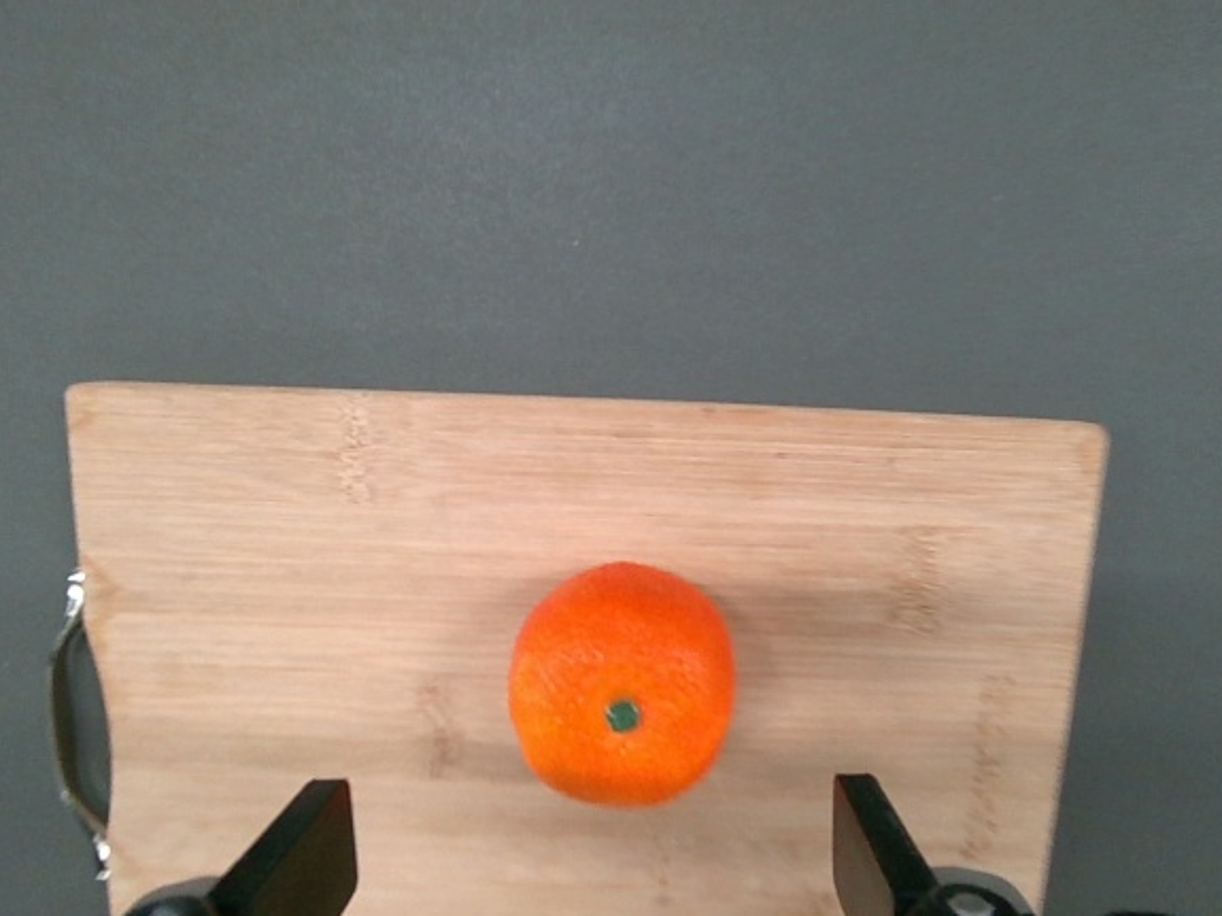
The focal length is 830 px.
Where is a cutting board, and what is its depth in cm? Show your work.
Pixel: (317, 564)
Endpoints: (108, 697), (1068, 728)
Size in pixels = sqrt((1068 - 108)^2 + (728 - 697)^2) = 961 px
Physical size ≈ 32.9 cm
Depth = focal length * physical size / size in pixels = 830 * 32.9 / 961 = 28.4 cm
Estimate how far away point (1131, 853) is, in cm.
30.3
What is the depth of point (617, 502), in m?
0.268
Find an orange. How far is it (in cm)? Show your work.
Pixel: (625, 664)
Endpoints: (508, 683), (734, 683)
Size in pixels = 734 - 508 = 226 px
Physical size ≈ 6.2 cm
Depth = focal length * physical size / size in pixels = 830 * 6.2 / 226 = 22.8 cm
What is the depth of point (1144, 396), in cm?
27.5
